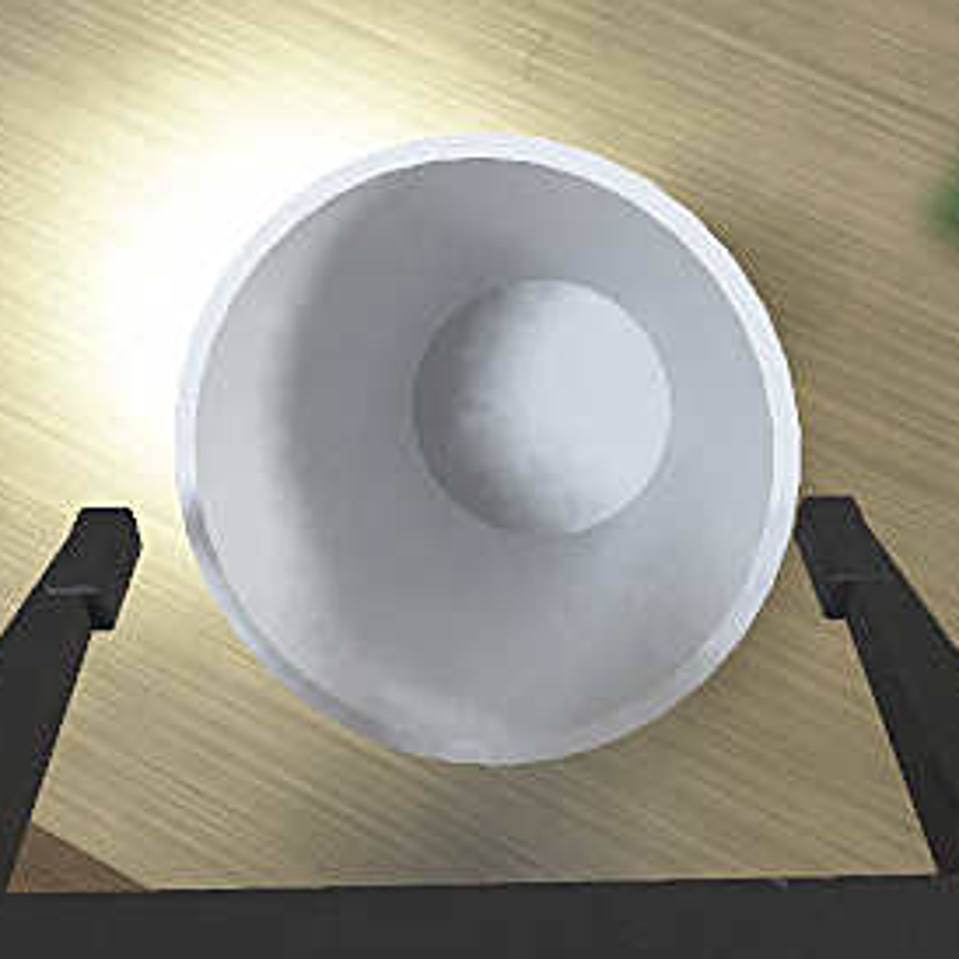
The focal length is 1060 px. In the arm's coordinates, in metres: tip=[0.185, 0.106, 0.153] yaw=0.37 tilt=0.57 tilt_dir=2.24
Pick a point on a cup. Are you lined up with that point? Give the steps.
Cup: at (484, 449)
Spot straight below the gripper: (542, 446)
Offset right in the picture ~ -0.011 m
Offset up in the picture ~ -0.001 m
Picture right, in the arm's axes = (cos(yaw), sin(yaw)) = (cos(0.37), sin(0.37)) = (0.932, 0.362)
Picture up, in the arm's axes = (-sin(yaw), cos(yaw)) = (-0.362, 0.932)
Move = offset right * picture right + offset up * picture up = -0.011 * (0.932, 0.362) + (-0.001) * (-0.362, 0.932) = (-0.010, -0.005) m
Target = tip + move = (0.185, 0.106) + (-0.010, -0.005) = (0.175, 0.101) m
Distance to move = sqrt((-0.010)**2 + (-0.005)**2) = 0.011 m
Lined up (within 0.02 m)? 0.011 < 0.02, so yes
